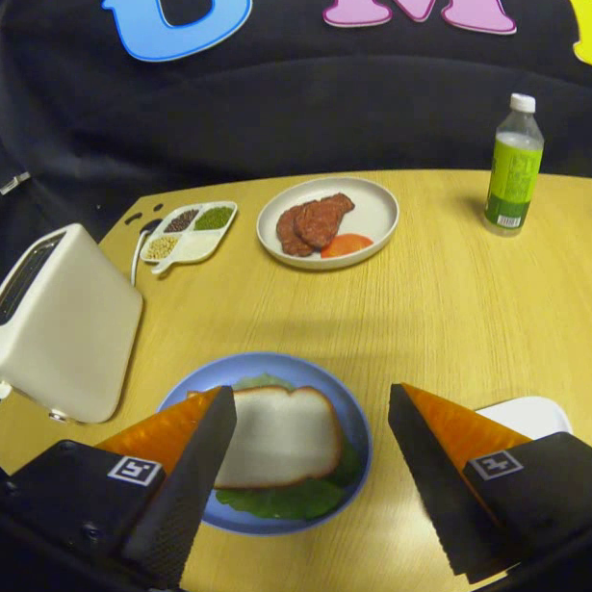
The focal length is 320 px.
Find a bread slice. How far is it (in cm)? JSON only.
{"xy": [287, 442], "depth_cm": 21.6}
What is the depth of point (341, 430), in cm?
22.2
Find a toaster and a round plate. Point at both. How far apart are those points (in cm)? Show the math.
Toaster: at (51, 346), depth ≈ 19.9 cm
Round plate: at (372, 218), depth ≈ 45.0 cm
Gap in the image plane ≈ 35.7 cm
Depth gap = 45.0 − 19.9 = 25.1 cm
Distance = √(gap in the image plane² + depth gap²) = √(35.7² + 25.1²) = 43.6 cm
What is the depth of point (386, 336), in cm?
30.6
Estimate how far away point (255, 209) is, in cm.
53.3
